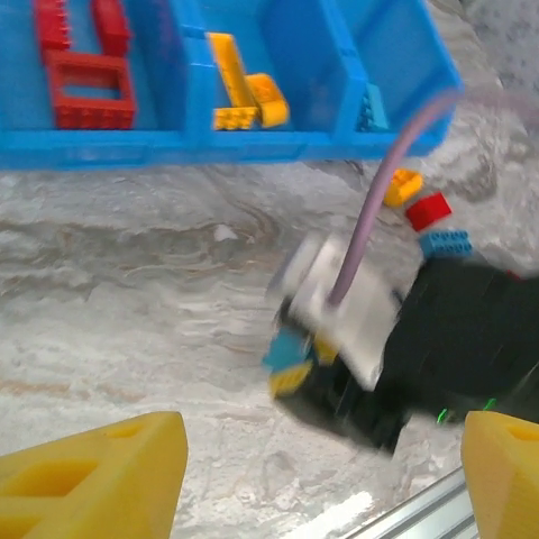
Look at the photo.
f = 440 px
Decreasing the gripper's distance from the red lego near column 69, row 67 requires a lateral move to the left.
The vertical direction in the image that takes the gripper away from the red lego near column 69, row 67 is down.
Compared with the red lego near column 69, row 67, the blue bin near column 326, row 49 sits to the right in the photo.
